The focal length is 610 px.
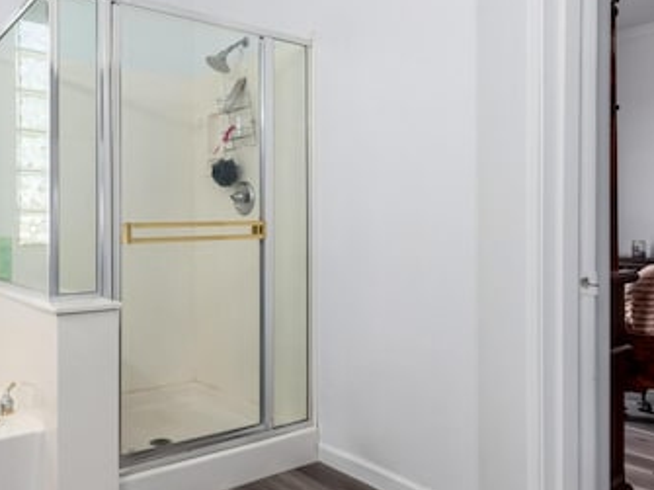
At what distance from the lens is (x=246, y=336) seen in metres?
2.58

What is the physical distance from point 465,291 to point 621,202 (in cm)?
383

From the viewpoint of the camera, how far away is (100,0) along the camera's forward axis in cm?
193

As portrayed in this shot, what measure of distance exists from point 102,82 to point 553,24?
1349 millimetres

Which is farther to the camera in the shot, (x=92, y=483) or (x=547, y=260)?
(x=92, y=483)

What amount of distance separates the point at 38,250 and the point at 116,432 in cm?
66

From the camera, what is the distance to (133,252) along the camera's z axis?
215 cm

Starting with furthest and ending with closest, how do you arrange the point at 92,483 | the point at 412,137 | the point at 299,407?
1. the point at 299,407
2. the point at 412,137
3. the point at 92,483

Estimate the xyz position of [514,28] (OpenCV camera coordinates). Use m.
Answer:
(0.47, -0.56, 1.65)

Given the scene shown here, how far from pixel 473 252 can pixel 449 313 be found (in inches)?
8.8

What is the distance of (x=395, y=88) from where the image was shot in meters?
2.25

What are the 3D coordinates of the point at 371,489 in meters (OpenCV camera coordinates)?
(0.14, 0.88, 2.39)

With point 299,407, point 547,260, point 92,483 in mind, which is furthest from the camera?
point 299,407

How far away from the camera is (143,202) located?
2155 mm

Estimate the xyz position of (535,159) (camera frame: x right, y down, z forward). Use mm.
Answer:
(473, -207, 1534)

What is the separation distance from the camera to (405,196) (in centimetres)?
225

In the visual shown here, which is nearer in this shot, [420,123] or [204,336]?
[420,123]

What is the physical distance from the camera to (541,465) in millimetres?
1565

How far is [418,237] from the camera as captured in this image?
2.22 meters

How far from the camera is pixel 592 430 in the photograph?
1.56 metres

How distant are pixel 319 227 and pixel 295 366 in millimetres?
583

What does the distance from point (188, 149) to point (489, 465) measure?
1.48m

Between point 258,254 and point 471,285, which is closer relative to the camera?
point 471,285
